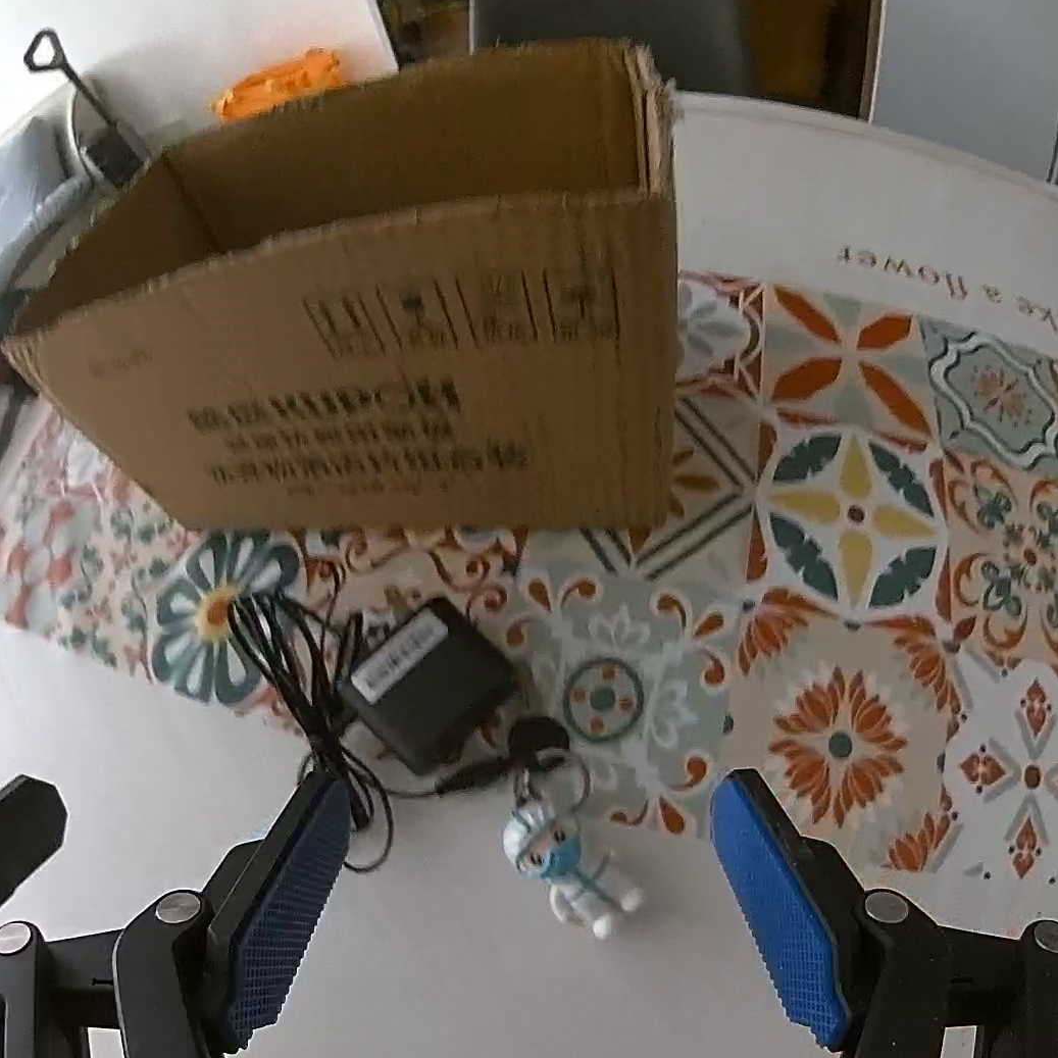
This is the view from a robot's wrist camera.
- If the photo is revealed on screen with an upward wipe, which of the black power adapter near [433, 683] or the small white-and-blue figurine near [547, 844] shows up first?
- the small white-and-blue figurine
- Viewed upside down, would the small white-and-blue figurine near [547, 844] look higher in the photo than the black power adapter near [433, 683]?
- yes
